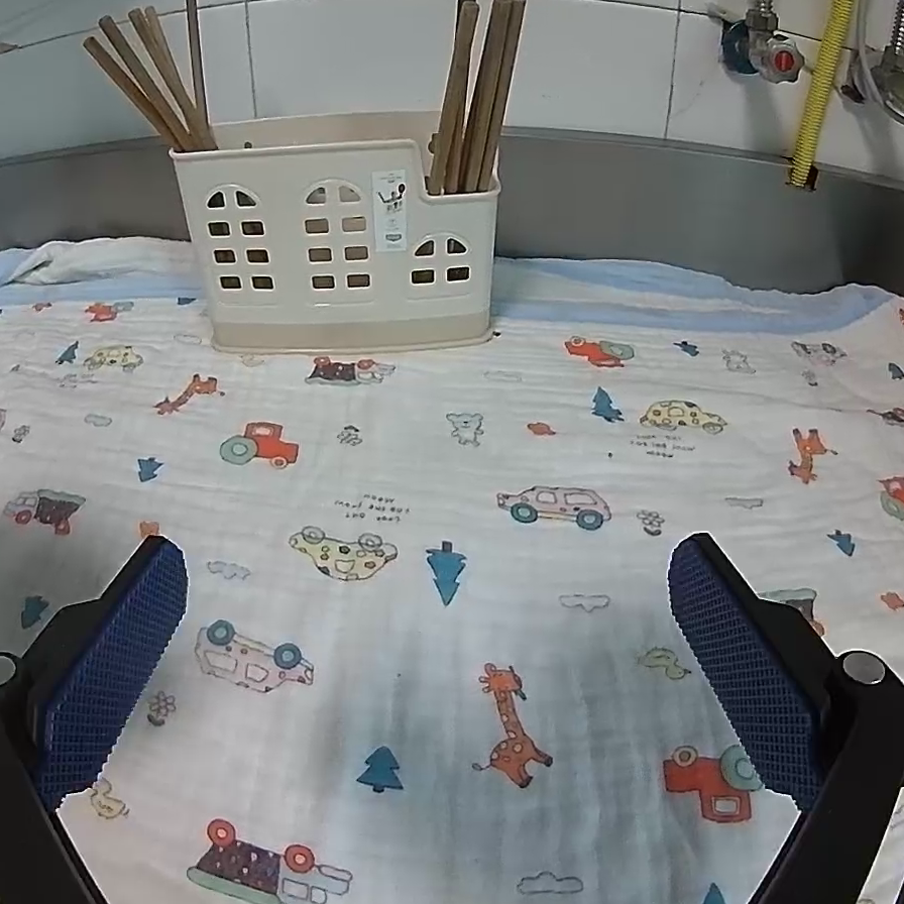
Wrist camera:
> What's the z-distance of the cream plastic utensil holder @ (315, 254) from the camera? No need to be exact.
Around 14 inches
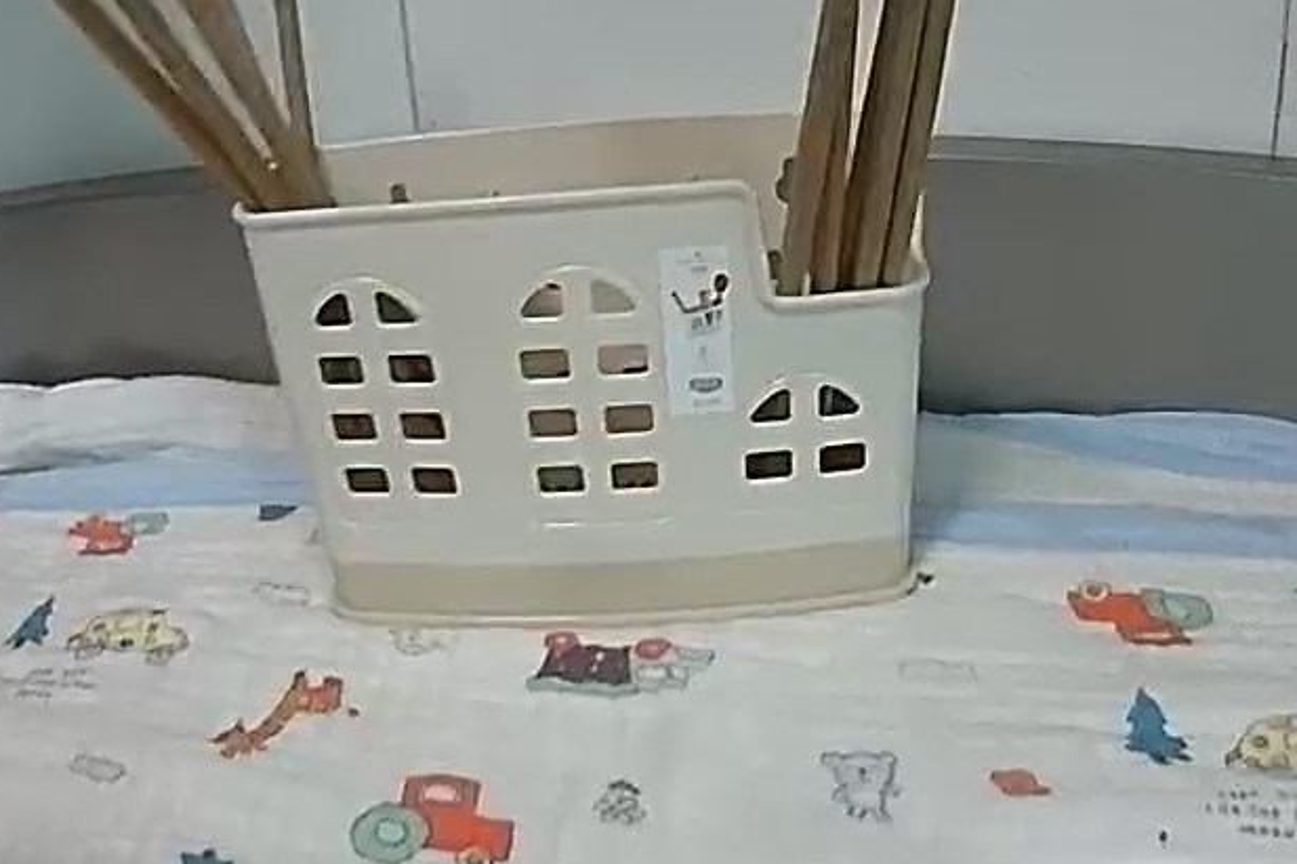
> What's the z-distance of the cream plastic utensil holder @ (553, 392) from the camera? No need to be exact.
Around 14 inches
